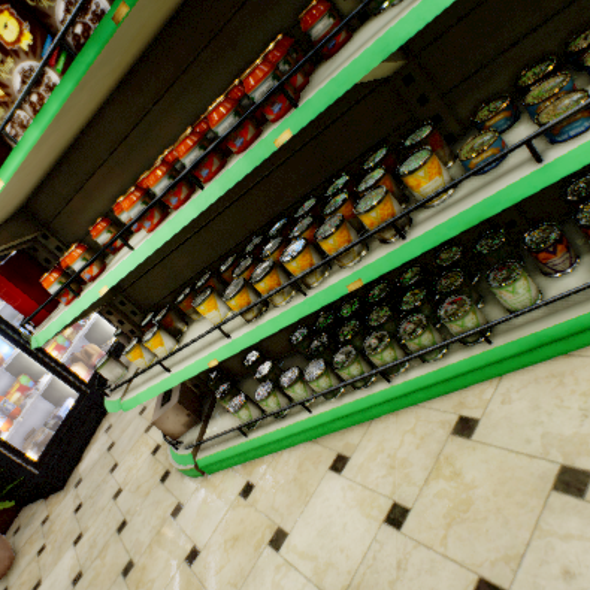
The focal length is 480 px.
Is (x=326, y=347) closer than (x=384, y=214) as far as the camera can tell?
No

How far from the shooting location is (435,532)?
5.74 ft

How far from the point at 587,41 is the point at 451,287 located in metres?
0.97

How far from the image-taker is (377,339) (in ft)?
7.29

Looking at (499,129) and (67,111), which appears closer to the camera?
(67,111)

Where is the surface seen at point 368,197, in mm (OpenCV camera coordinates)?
(261, -361, 1813)

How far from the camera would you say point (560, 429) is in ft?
5.68

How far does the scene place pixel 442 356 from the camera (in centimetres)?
212

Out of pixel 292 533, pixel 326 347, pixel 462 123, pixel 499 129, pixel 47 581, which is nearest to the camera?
pixel 499 129

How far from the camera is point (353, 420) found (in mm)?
2383

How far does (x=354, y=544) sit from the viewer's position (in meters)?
1.93

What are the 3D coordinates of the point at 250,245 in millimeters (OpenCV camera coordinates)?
(-243, -255, 2457)

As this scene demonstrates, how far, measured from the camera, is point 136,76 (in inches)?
82.3

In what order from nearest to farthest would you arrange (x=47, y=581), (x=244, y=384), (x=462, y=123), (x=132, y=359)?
1. (x=462, y=123)
2. (x=132, y=359)
3. (x=244, y=384)
4. (x=47, y=581)

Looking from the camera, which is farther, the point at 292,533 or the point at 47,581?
the point at 47,581

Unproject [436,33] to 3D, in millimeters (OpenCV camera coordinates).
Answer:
(517, -976, 1850)

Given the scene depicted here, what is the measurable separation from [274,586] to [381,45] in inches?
81.5

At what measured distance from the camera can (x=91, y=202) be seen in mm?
2543

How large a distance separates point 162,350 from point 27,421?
3576mm

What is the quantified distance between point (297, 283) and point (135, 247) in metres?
0.73

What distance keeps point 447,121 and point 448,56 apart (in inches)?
9.6

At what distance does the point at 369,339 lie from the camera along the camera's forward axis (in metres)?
2.26

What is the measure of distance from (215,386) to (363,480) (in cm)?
129
